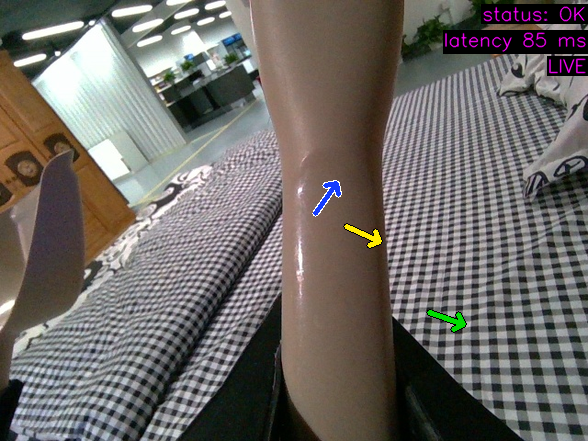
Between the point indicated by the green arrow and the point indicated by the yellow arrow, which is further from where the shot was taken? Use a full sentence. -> Of the two, the point indicated by the yellow arrow and the point indicated by the green arrow, the farther is the point indicated by the green arrow.
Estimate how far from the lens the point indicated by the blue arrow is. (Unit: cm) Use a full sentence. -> The camera depth at the point indicated by the blue arrow is 7.8cm.
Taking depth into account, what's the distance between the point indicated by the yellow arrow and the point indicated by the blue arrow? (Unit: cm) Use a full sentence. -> The point indicated by the blue arrow lies at a distance from the point indicated by the yellow arrow of about 1.5cm.
